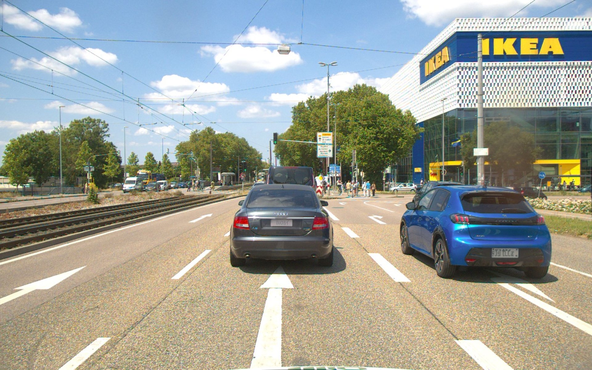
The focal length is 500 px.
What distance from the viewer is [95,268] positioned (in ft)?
28.4

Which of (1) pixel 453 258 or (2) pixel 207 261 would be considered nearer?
(1) pixel 453 258

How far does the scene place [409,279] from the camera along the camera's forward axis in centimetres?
782

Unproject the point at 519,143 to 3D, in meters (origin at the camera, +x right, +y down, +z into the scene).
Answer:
(34.79, -5.82, 79.13)

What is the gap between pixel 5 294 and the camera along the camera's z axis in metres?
6.77

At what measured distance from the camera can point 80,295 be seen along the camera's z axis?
661 centimetres

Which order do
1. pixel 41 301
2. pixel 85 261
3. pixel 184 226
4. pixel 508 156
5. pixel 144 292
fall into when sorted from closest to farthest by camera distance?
pixel 41 301 → pixel 144 292 → pixel 85 261 → pixel 184 226 → pixel 508 156

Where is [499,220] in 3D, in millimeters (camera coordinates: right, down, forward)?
(2862, 526, 7171)

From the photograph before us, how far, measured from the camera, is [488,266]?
23.0 feet

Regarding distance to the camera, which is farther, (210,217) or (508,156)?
(508,156)

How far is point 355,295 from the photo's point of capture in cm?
672

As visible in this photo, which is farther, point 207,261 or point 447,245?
point 207,261

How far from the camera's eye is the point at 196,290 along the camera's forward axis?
22.9ft

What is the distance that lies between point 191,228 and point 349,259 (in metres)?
7.50

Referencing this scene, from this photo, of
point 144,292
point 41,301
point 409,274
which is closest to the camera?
point 41,301

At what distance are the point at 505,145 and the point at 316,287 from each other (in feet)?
259

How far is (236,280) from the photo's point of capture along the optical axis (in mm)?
7698

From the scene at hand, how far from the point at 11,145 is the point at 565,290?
67581 millimetres

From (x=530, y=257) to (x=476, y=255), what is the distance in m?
0.74

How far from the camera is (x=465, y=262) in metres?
7.09

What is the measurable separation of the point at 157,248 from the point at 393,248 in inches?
210

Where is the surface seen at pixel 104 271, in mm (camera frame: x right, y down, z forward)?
(-3275, 1429, 8319)

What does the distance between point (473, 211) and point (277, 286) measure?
3.16m
